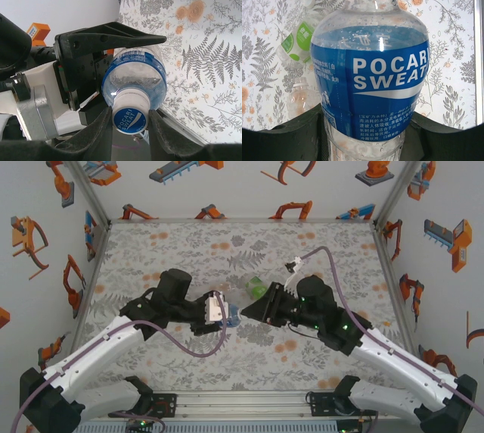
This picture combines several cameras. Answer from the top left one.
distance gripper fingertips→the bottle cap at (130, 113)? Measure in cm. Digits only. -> 1.5
